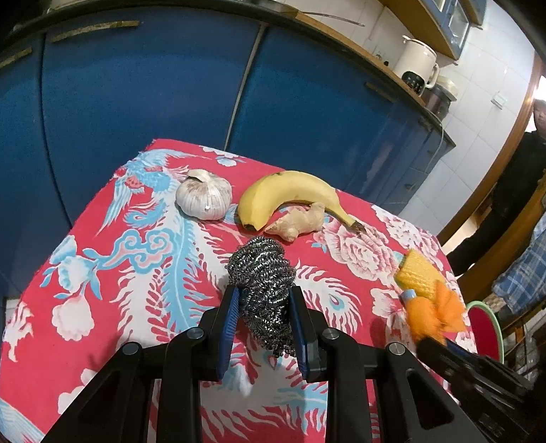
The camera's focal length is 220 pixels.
Estimate how far from the lens the garlic bulb at [204, 199] is. Report lengths in centimeters. Answer: The camera is 18.3 centimetres from the garlic bulb at [204, 199].
Estimate how far from the lens the red flowered tablecloth at [104, 276] is. Report lengths in centimeters. Answer: The camera is 12.6 centimetres from the red flowered tablecloth at [104, 276].
Estimate how far from the lens the banana at [288, 193] is. Report lengths in centimeters. Answer: The camera is 24.2 centimetres from the banana at [288, 193].
Estimate how far from the lens the steel wool scrubber at [265, 276] is. Report lengths in centimeters. Answer: The camera is 11.5 centimetres from the steel wool scrubber at [265, 276].
